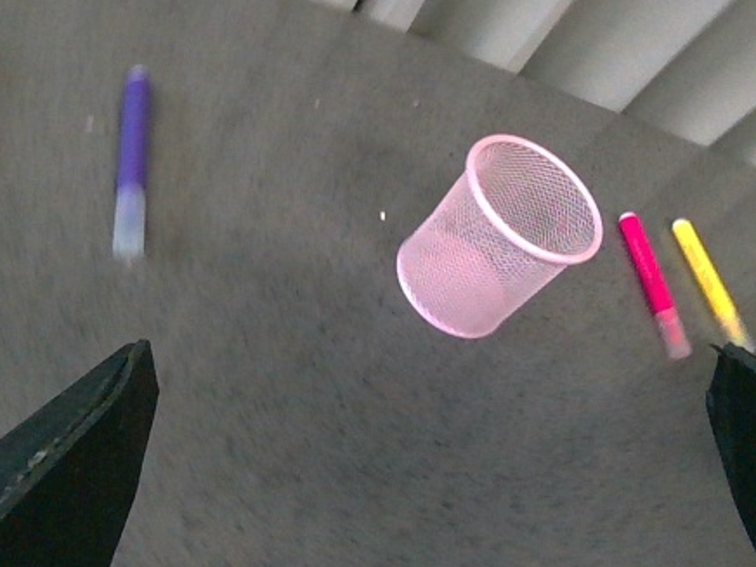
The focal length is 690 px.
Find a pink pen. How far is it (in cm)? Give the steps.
Pixel: (654, 286)
Edge pixels: (626, 212), (682, 358)
Size in pixels = √((682 − 626)² + (358 − 212)²) = 156 px
Actual size ≈ 13.4 cm
Distance from the camera = focal length × actual size / size in pixels = 690 × 13.4 / 156 = 59.3 cm
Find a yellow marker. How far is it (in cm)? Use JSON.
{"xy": [685, 234], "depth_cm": 63.2}
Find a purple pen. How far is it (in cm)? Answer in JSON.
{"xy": [134, 104], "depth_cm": 41.1}
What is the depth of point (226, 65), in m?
0.49
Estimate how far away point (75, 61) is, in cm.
42.0
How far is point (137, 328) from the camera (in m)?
0.34
